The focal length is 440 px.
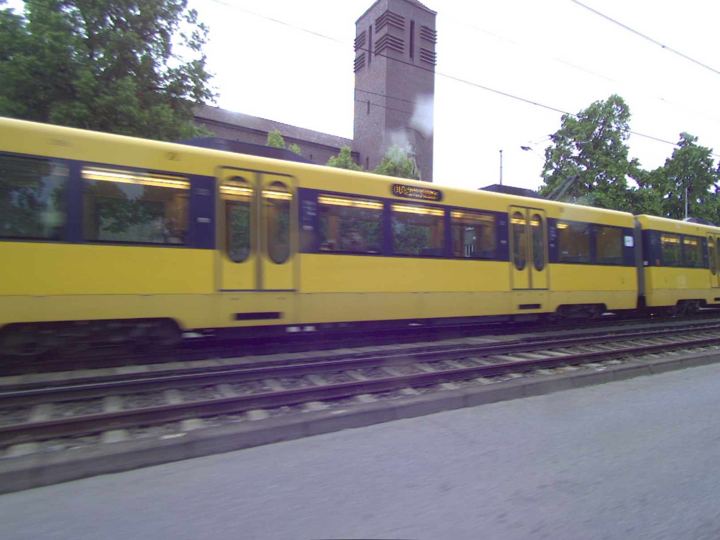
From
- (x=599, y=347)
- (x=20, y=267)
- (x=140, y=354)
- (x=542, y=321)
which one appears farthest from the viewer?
(x=542, y=321)

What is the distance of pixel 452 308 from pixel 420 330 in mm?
2167

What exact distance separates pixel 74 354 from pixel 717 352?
11.4 meters

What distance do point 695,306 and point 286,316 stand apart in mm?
16764

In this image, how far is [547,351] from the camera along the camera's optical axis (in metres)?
8.99

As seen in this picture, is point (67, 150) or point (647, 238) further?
point (647, 238)

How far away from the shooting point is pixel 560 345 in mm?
9898

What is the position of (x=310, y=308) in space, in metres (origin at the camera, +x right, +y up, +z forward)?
(-0.95, -0.72, 8.47)

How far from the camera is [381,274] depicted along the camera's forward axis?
9266mm

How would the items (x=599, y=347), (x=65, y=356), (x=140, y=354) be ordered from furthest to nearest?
(x=599, y=347) → (x=65, y=356) → (x=140, y=354)

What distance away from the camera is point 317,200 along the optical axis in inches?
423

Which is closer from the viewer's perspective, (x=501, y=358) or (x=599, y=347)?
(x=501, y=358)

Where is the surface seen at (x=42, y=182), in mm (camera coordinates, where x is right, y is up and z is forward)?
(-5920, 1566, 8355)

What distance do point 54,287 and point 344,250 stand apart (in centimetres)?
479

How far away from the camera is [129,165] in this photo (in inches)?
276

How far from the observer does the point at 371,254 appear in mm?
9154

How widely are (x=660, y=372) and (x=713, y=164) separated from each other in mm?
52880

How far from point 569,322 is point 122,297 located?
11928 mm

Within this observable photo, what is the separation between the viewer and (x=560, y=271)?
40.2ft

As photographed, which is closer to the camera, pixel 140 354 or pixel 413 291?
pixel 140 354

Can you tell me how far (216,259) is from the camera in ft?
24.9

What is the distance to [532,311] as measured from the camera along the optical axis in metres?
11.8

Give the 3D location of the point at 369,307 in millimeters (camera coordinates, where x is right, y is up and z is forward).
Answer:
(189, -734, 9085)
